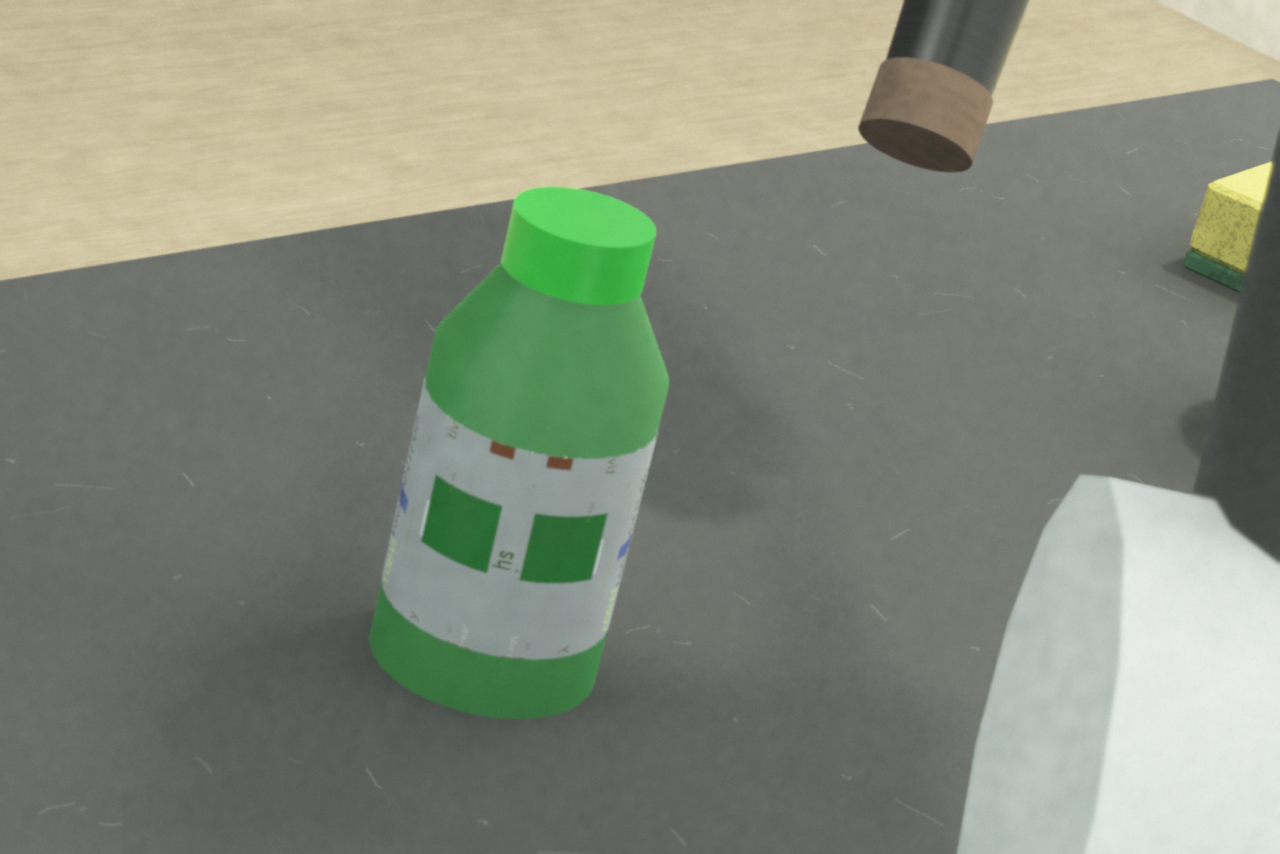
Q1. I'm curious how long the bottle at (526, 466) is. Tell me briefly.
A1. 0.114 m, roughly.

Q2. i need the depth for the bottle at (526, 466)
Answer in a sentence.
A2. The bottle at (526, 466) sits about 0.647 m away.

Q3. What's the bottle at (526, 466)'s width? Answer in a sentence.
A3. I'd estimate 0.050 m.

